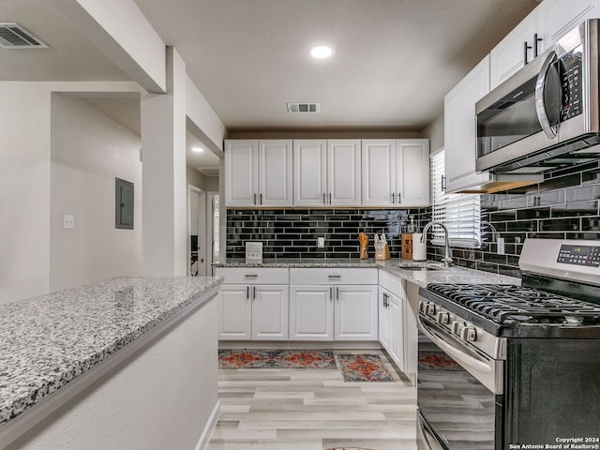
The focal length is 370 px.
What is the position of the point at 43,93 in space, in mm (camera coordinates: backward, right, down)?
(-3006, -2067, -1062)

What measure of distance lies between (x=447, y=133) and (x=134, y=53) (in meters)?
2.05

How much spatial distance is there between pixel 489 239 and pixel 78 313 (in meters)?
2.55

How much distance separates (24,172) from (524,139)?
11.4 feet

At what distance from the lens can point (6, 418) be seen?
57cm

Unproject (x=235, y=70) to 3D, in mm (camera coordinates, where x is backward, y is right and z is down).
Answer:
(-2762, -476, -1142)

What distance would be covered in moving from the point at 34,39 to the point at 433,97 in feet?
9.78

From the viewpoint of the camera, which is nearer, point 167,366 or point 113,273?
point 167,366

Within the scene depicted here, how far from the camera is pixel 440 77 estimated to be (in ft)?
9.41

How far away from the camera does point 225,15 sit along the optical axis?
2.06 metres

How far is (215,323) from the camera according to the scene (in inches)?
89.8

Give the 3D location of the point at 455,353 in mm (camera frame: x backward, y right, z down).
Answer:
(-1468, 611, 507)

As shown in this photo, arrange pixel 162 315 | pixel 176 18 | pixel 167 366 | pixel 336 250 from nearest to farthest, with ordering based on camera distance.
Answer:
pixel 162 315
pixel 167 366
pixel 176 18
pixel 336 250

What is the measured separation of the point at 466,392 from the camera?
4.60ft

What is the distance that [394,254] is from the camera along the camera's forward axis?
4344 millimetres

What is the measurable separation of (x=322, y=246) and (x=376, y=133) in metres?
1.45

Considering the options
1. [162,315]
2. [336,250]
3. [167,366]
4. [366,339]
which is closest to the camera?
[162,315]

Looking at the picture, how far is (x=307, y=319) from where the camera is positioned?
3615mm

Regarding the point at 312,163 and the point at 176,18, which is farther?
the point at 312,163

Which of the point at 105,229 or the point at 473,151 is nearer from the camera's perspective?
the point at 473,151

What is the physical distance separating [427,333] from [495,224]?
118 cm

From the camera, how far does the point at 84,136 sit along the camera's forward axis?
3484 millimetres

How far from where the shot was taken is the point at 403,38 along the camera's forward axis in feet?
7.57
